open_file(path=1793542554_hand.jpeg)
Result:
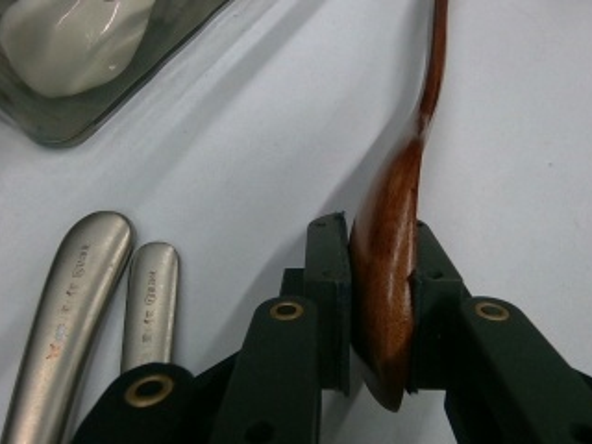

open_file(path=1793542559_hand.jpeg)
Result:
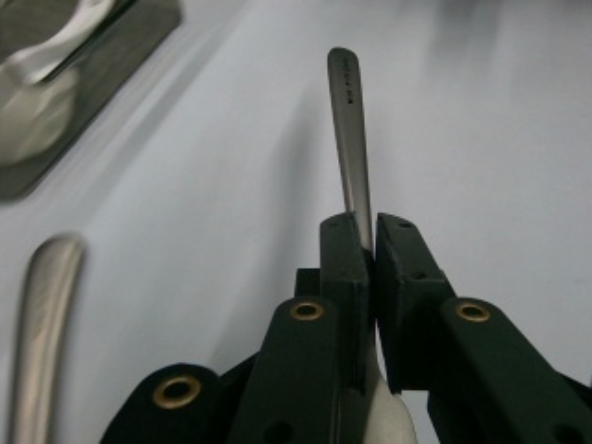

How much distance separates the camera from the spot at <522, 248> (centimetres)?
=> 16.9
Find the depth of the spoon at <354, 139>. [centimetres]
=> 12.2
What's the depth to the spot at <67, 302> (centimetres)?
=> 14.8
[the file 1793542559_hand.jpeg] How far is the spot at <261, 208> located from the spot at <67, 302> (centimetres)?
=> 7.9
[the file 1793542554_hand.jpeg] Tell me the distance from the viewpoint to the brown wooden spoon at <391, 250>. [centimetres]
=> 7.8
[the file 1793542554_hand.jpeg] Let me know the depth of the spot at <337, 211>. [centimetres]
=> 12.1
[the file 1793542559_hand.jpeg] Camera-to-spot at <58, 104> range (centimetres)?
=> 17.5
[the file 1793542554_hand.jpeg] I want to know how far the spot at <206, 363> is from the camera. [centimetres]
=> 10.5
